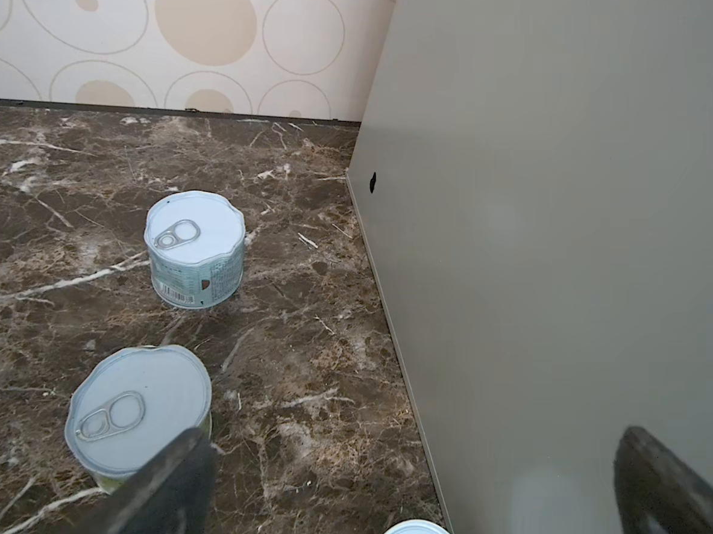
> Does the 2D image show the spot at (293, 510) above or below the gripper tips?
below
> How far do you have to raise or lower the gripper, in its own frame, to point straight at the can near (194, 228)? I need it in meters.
down by 0.07
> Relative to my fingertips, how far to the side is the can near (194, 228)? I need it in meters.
left by 0.18
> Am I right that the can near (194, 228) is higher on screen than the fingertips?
yes
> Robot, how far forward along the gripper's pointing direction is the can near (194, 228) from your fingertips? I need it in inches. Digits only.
9
